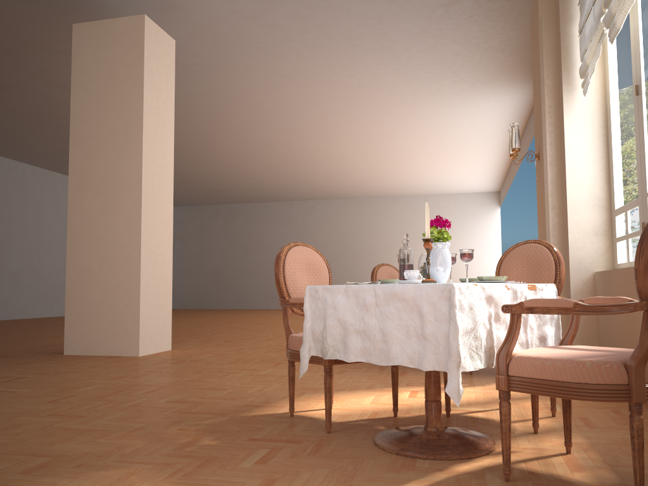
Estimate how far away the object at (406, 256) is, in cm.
247.3
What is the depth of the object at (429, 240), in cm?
224.5
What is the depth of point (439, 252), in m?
2.356
